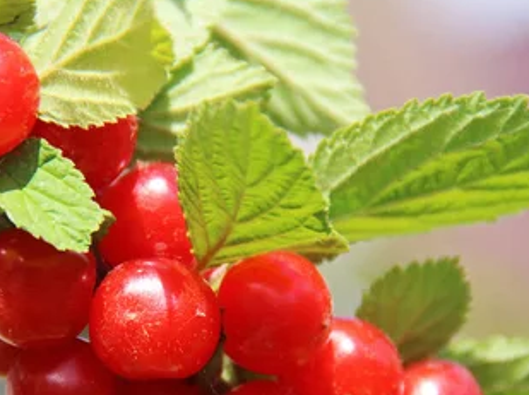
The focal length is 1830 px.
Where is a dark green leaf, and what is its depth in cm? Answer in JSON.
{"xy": [418, 305], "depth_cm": 19.1}
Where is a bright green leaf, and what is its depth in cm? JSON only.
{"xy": [464, 163], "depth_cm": 17.4}
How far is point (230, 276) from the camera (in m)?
0.171
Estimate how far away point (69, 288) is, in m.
0.167
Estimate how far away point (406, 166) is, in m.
0.176
